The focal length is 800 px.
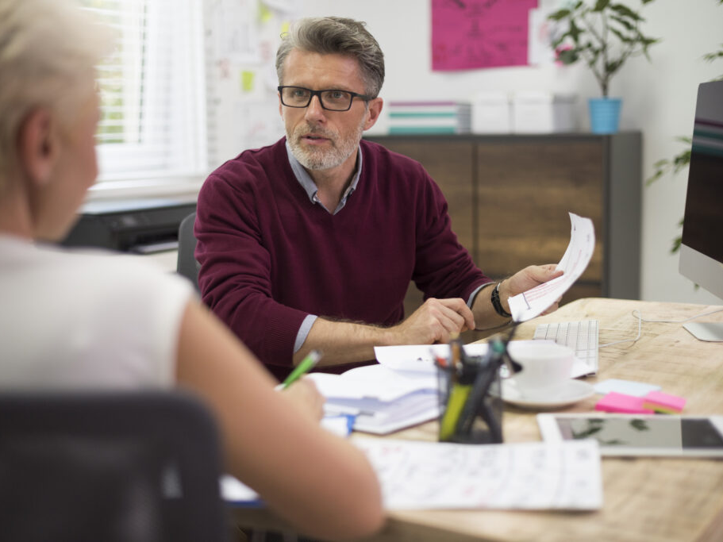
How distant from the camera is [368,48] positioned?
2.05m

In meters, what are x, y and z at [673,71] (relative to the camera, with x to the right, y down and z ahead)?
(1.36, -0.87, 3.51)

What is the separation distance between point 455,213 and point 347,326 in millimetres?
2069

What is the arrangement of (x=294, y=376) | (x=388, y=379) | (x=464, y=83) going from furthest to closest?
1. (x=464, y=83)
2. (x=388, y=379)
3. (x=294, y=376)

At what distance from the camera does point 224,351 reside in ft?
2.16

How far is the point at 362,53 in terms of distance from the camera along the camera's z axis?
2041 mm

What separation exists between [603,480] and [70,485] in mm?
658

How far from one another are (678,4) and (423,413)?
116 inches

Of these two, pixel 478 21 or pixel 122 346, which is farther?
pixel 478 21

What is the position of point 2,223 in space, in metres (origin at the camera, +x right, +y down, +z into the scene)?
(-0.29, -0.04, 0.65)

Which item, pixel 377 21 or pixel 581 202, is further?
pixel 377 21

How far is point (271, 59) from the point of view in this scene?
3.83 metres

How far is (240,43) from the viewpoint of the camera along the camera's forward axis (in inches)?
144

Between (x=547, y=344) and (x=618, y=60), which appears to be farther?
(x=618, y=60)

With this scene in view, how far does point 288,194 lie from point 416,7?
2476 mm

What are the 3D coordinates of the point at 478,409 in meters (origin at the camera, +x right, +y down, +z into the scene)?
(0.15, 0.18, 1.06)

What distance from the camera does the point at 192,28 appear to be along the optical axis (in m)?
3.53

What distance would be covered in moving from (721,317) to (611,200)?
5.08ft

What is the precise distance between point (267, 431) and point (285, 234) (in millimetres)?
1268

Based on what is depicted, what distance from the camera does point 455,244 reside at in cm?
221

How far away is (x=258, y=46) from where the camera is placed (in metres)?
3.75

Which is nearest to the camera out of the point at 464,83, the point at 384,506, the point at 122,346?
the point at 122,346

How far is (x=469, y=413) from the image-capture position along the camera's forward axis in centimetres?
106
